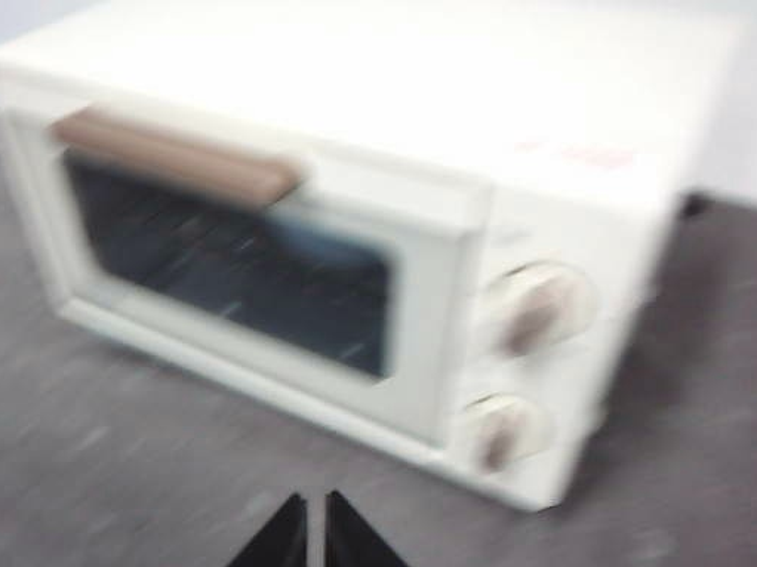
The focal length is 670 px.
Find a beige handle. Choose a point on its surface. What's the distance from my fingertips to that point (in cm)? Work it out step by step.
Where the fingertips would meet: at (317, 513), depth: about 12.3 cm
Beige handle: at (249, 181), depth: about 28.2 cm
Ahead = object depth - fingertip depth = 28.2 - 12.3 = 15.9 cm
Right of the fingertips: about -2.8 cm
Down from the fingertips: about -10.2 cm
Distance = sqrt(ahead^2 + right^2 + down^2) = sqrt(15.9^2 + (-2.8)^2 + (-10.2)^2) = 19.1 cm
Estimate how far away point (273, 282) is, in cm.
35.9
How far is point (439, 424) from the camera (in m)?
0.353
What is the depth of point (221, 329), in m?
0.408
